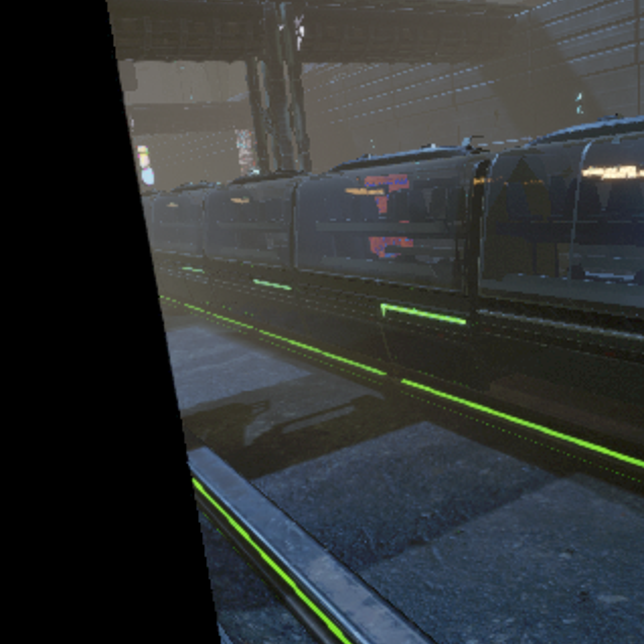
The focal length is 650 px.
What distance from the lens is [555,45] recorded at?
3077 centimetres

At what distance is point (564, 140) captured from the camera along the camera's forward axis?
38.4 ft

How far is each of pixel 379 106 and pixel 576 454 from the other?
36.0 m

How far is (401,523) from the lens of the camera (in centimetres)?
1096

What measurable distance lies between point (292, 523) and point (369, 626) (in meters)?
2.80

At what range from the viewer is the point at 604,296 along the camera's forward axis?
33.1 feet

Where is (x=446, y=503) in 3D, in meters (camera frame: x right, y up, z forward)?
(2.28, -3.28, 11.44)

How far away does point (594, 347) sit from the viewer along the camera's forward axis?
10.6 metres

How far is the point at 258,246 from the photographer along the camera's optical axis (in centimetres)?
2702

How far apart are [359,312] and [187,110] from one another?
43334 millimetres

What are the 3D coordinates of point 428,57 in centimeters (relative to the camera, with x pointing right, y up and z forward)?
(533, 1285, 3185)

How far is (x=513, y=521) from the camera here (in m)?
10.5

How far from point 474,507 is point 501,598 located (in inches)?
101

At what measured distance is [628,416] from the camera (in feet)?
43.1

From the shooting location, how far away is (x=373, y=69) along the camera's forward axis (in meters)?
44.0

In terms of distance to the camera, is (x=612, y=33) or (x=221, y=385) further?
(x=612, y=33)

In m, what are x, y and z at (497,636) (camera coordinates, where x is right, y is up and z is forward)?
(2.25, -4.01, 7.96)

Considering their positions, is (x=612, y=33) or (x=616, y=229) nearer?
(x=616, y=229)

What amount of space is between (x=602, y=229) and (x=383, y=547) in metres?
6.28

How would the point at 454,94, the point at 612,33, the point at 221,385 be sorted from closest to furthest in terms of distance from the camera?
the point at 221,385
the point at 612,33
the point at 454,94

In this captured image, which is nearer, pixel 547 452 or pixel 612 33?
pixel 547 452

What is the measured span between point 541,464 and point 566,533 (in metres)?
2.53

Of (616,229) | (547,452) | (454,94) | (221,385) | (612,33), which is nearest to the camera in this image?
(616,229)
